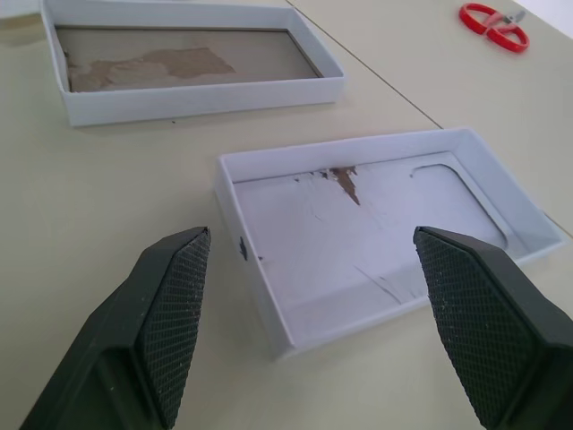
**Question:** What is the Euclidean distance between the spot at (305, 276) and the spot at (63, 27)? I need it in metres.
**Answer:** 0.233 metres

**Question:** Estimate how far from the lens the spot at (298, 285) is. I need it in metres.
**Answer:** 0.181 metres

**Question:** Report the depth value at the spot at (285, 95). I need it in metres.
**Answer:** 0.253 metres

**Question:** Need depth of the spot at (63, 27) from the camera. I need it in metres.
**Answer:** 0.237 metres

